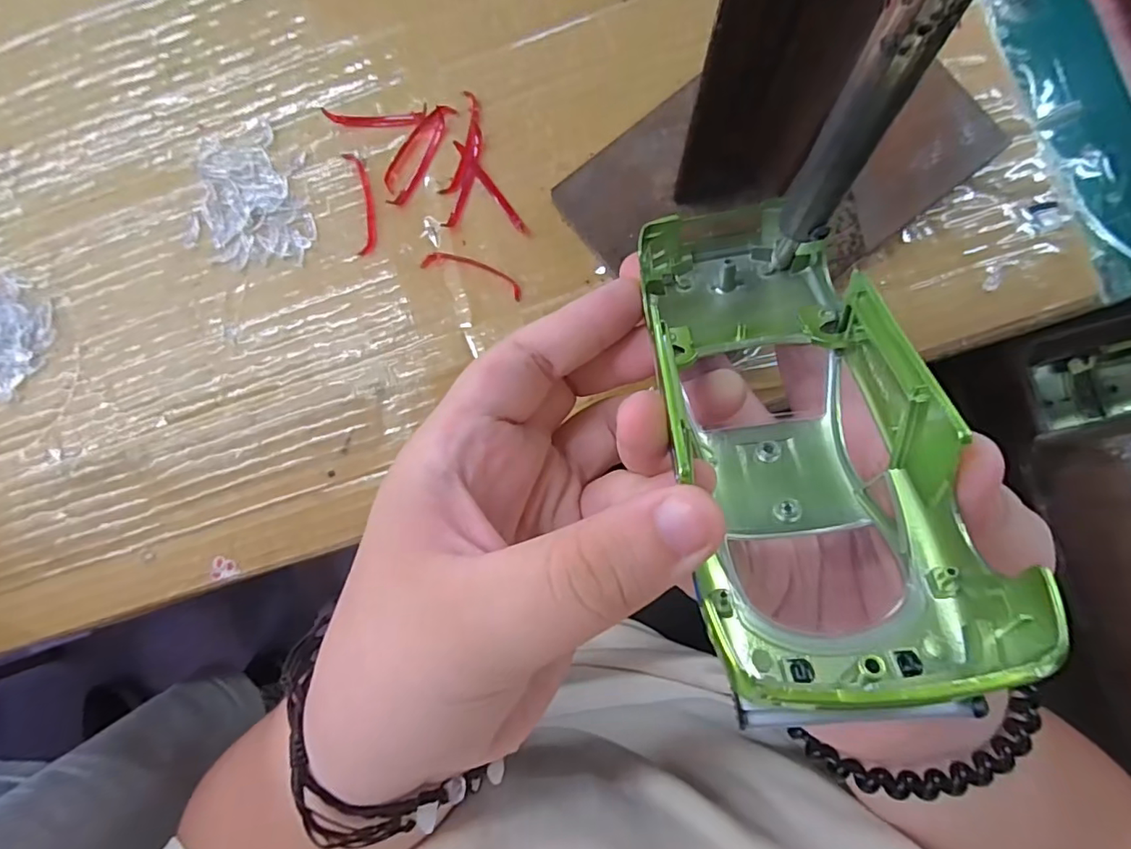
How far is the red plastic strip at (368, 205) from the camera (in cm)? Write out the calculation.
Edge pixels: (354, 154), (370, 254)
Physical size ~ 4.4 cm
Apparent size = sqrt((370 - 354)**2 + (254 - 154)**2) = 101 px
Focal length ~ 540 px
Distance = focal length * physical size / apparent size = 540 * 4.4 / 101 = 23.5 cm
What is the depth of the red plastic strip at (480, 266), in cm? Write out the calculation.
Edge pixels: (425, 256), (522, 290)
Physical size ~ 4.4 cm
Apparent size = sqrt((522 - 425)**2 + (290 - 256)**2) = 103 px
Distance = focal length * physical size / apparent size = 540 * 4.4 / 103 = 23.1 cm
